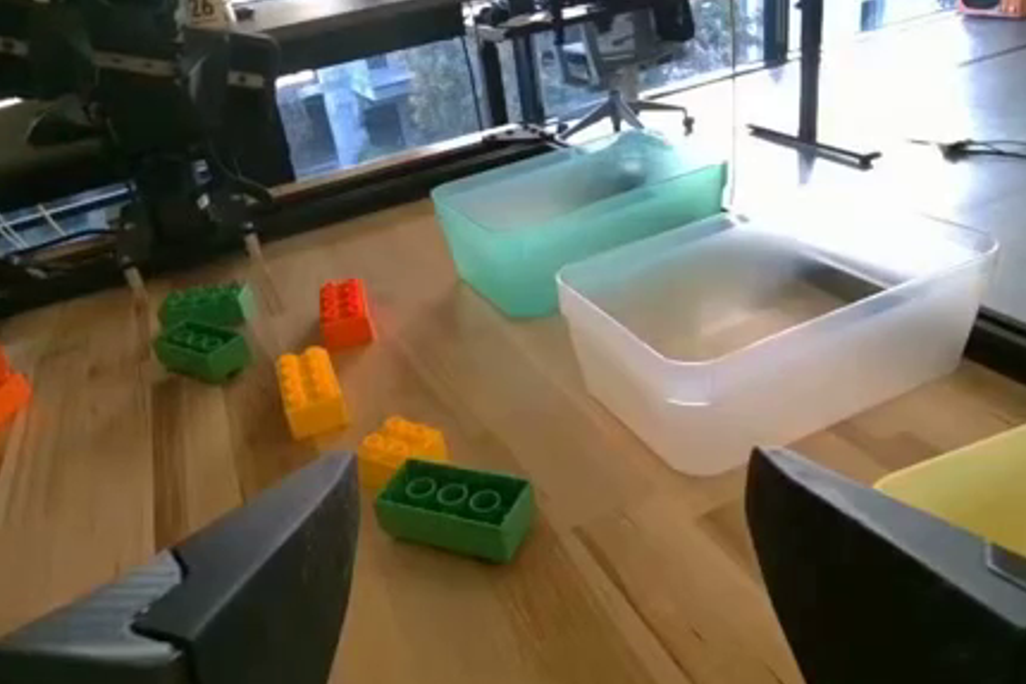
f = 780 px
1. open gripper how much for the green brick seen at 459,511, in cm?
roughly 3.5 centimetres
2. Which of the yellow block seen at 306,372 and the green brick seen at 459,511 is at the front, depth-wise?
the green brick
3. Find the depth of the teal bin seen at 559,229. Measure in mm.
roughly 489 millimetres
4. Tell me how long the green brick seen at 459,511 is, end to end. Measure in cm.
roughly 6.6 centimetres
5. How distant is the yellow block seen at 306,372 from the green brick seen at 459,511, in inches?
roughly 6.6 inches
